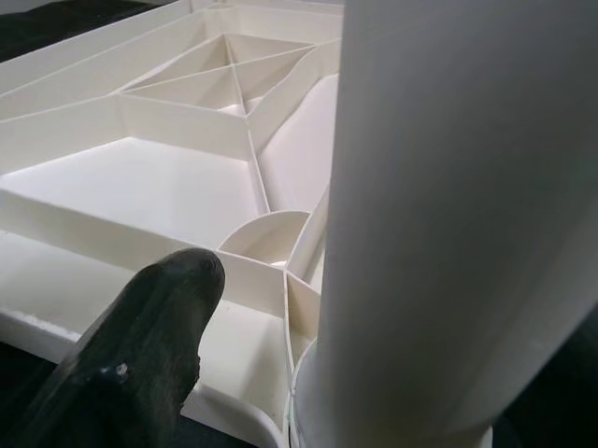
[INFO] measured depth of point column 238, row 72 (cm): 30
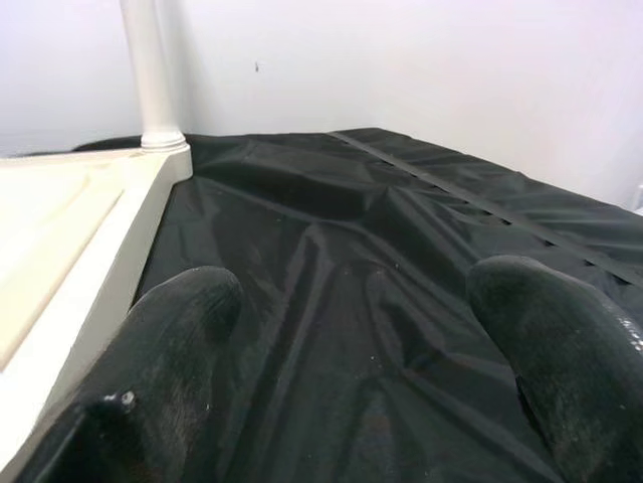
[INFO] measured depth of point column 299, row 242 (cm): 32
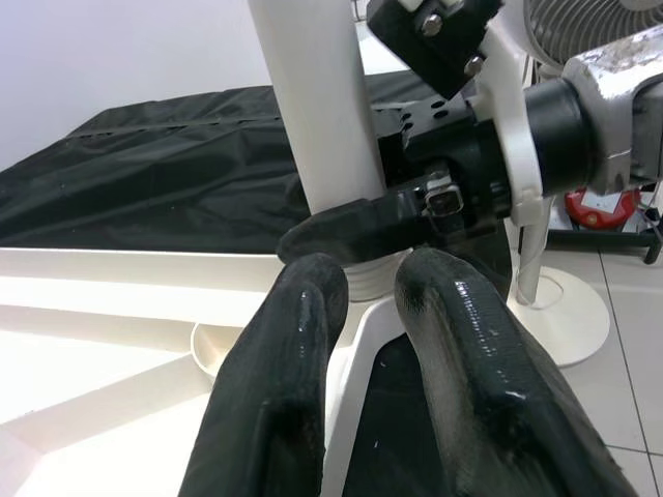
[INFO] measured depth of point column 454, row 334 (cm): 7
